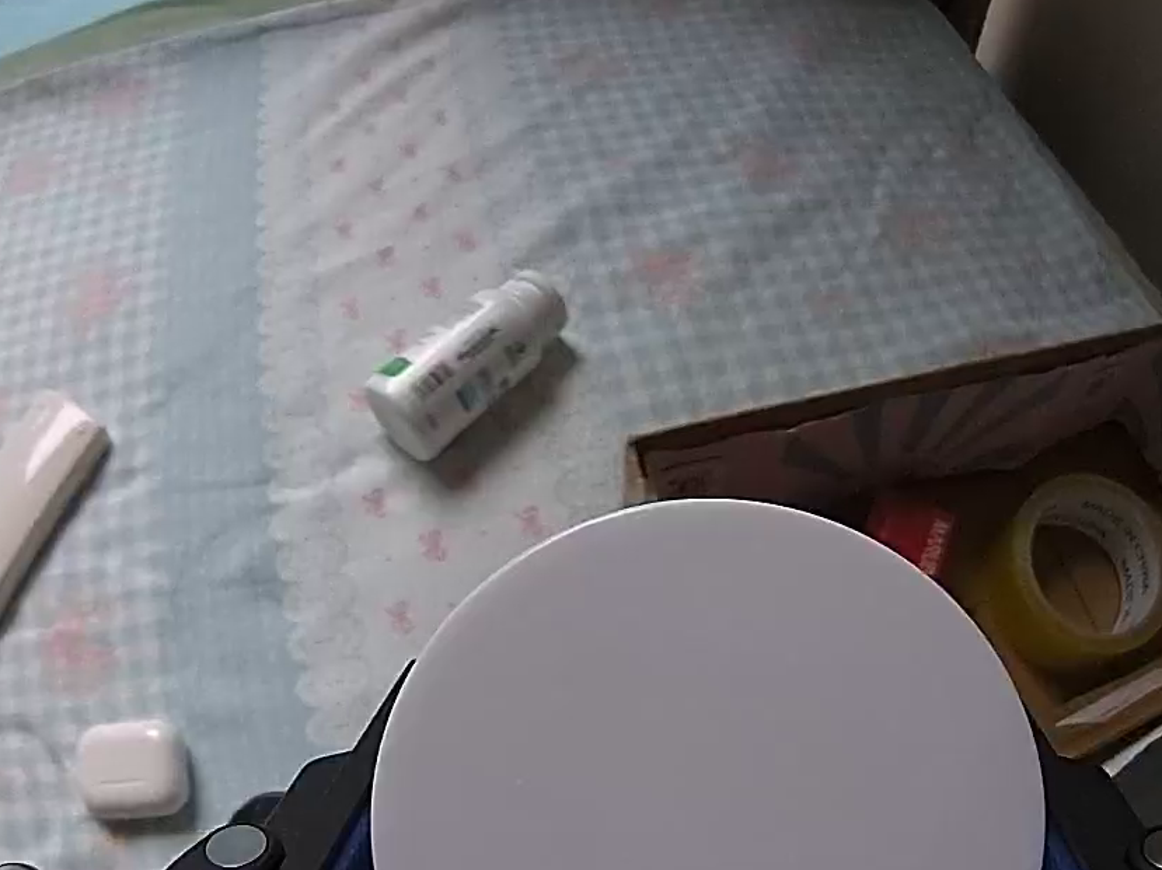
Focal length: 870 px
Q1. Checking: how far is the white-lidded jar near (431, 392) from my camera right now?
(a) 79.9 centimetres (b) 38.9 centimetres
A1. (b)

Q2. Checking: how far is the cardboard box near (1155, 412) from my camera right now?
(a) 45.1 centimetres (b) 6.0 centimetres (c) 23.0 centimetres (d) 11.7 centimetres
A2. (a)

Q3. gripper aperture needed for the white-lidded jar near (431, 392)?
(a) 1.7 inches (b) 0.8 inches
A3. (a)

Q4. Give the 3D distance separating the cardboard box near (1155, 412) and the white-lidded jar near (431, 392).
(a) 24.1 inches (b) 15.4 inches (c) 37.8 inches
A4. (b)

